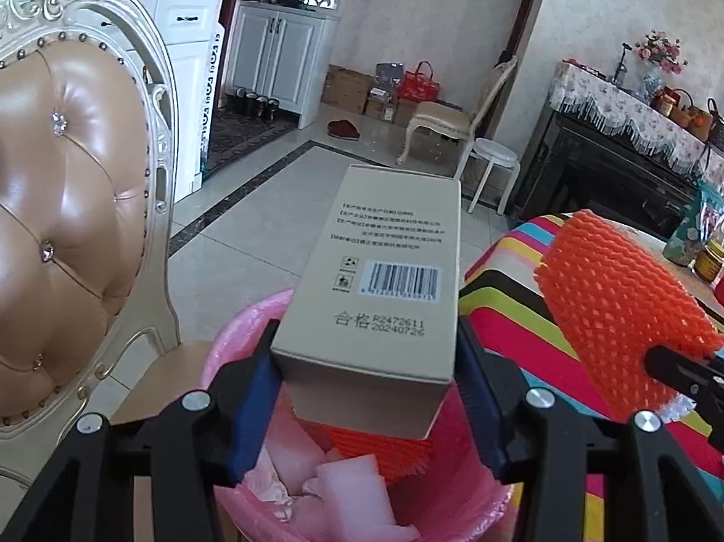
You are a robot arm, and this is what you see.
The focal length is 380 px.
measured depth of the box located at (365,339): 4 inches
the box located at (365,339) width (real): 2 inches
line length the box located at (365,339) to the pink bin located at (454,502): 10 inches
